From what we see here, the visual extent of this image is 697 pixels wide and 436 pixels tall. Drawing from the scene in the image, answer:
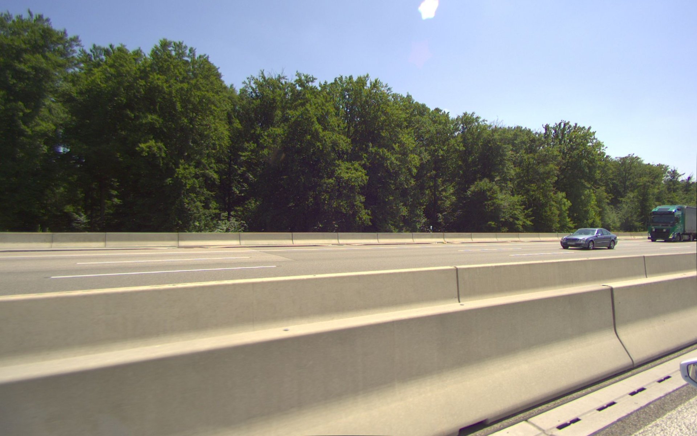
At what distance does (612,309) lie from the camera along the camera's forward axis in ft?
13.1

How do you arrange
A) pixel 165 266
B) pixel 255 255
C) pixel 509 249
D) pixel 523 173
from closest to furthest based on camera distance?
pixel 165 266, pixel 255 255, pixel 509 249, pixel 523 173

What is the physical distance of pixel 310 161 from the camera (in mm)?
50127

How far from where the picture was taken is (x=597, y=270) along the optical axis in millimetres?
7307

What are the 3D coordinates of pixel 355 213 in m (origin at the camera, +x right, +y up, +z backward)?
(0.48, 0.80, -43.57)

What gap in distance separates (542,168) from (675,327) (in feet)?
241

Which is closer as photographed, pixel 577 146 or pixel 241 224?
pixel 241 224

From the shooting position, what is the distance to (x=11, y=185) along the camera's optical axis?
120ft

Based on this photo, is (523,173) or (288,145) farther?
(523,173)

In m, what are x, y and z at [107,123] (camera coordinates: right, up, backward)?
(-26.15, 10.00, -38.31)

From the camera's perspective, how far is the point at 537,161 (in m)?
75.1

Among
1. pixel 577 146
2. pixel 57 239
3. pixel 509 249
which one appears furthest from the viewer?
pixel 577 146

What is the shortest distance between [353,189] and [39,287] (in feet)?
119

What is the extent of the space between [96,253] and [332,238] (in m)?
14.2

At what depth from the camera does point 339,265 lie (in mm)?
12686

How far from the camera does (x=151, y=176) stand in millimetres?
40452

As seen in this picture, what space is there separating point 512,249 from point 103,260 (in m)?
21.2

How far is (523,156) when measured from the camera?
7222 centimetres

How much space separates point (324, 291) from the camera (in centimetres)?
413

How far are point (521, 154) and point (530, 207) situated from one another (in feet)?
34.6

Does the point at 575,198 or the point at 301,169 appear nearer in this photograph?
the point at 301,169

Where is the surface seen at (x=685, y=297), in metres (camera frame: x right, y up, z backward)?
(4.74, -1.05, -5.07)

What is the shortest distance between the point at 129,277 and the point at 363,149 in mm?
45279
